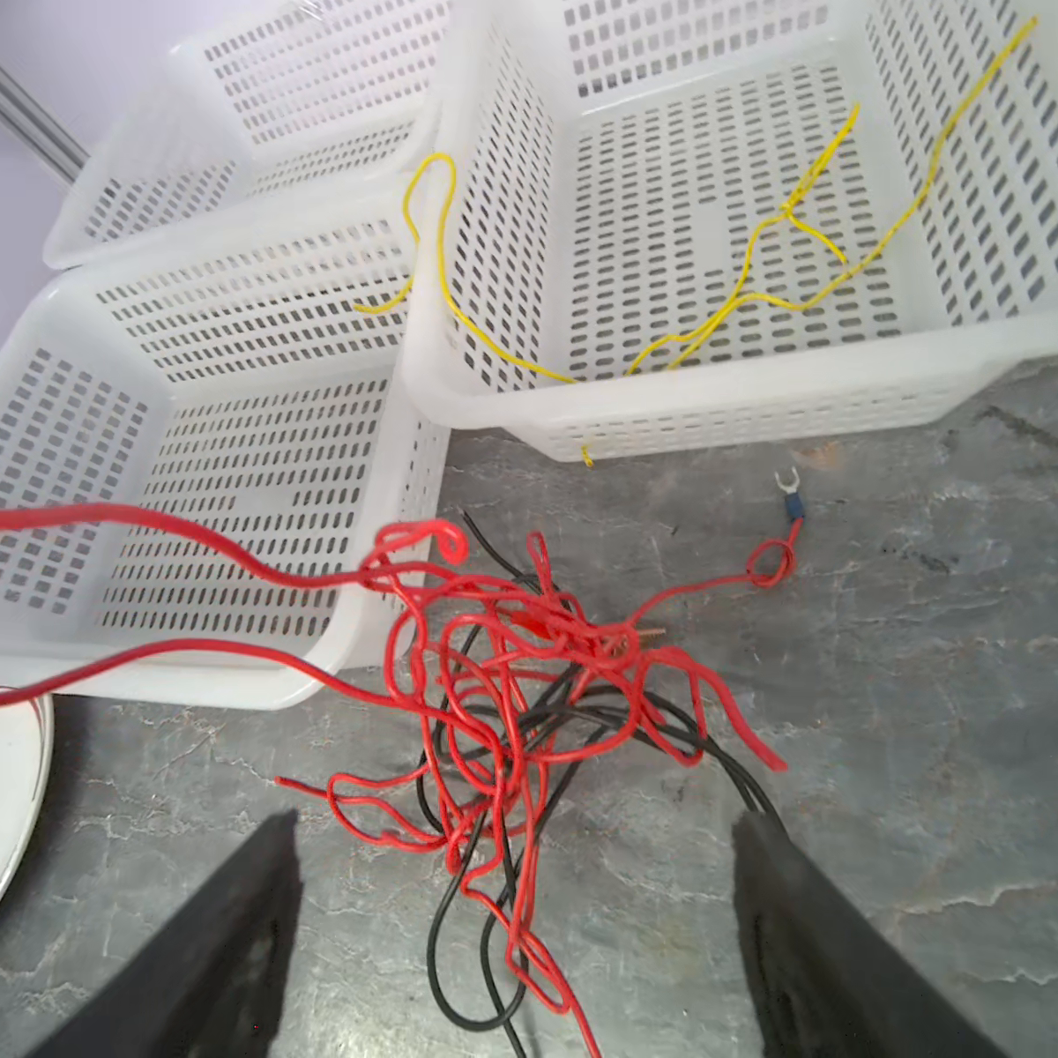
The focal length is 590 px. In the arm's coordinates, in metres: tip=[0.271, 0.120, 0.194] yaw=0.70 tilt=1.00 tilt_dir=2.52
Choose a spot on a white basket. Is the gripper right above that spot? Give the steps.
White basket: at (637, 126)
Where the gripper would land: (666, 843)
Gap right in the image ≈ 0.035 m, ignoring height (the point only appears left of the landing spot because of the viewpoint)
Gap up in the image ≈ 0.416 m
Image right, in the arm's axes = (cos(yaw), sin(yaw)) = (cos(0.70), sin(0.70)) = (0.765, 0.644)
Image up, in the arm's axes = (-sin(yaw), cos(yaw)) = (-0.644, 0.765)
Move = gap right × image right + gap up × image up = 0.035 × (0.765, 0.644) + 0.416 × (-0.644, 0.765) = (-0.241, 0.341) m
Goal = tip + move = (0.271, 0.120) + (-0.241, 0.341) = (0.030, 0.461) m
Length of the move = √((-0.241)² + 0.341²) = 0.418 m
Lined up (within 0.02 m)? 0.418 ≥ 0.02, so no
